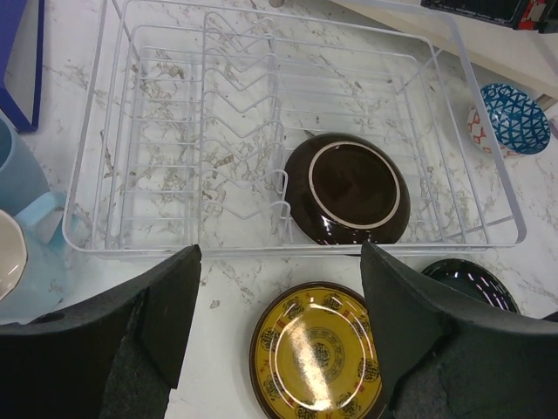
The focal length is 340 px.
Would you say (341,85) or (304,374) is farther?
(341,85)

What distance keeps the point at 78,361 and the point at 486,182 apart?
54.5 centimetres

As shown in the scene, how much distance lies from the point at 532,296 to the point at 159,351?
1.622ft

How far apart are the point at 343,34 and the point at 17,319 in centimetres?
54.9

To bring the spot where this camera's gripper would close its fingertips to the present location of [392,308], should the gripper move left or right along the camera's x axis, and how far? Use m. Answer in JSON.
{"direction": "right", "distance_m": 0.035}

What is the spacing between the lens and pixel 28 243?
23.8cm

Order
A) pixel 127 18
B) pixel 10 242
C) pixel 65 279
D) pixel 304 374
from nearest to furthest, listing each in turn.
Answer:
pixel 10 242
pixel 65 279
pixel 304 374
pixel 127 18

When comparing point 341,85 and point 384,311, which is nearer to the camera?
point 384,311

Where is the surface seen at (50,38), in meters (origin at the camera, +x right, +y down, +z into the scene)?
(-0.294, -0.216, 0.425)

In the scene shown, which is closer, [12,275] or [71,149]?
[12,275]

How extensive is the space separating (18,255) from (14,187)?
5.5 centimetres

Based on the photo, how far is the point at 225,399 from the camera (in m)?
0.322

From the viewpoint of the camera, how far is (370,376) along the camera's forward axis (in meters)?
0.351

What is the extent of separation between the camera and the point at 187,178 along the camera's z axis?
395 mm

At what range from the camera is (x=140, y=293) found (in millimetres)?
90

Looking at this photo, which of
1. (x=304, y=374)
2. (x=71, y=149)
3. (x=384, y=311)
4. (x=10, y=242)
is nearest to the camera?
(x=384, y=311)

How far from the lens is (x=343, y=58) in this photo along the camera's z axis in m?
0.520

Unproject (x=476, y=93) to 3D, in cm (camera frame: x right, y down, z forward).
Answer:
(22.1, -13.4, 38.8)

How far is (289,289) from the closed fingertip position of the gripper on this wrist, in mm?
214

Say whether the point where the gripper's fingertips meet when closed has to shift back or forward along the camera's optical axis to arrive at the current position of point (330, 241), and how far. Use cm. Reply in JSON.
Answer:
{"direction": "forward", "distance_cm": 21.4}

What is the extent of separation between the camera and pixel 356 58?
20.69 inches

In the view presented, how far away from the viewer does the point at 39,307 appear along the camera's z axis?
27.3 cm

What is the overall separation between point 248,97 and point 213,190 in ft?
0.477

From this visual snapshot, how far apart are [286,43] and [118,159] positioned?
0.297 meters

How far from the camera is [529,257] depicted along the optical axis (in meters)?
0.457

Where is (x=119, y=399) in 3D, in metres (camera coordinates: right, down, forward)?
(-0.038, 0.043, 0.077)

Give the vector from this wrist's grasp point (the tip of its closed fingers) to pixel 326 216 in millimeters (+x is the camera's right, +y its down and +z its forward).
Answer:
(46, -13, 211)
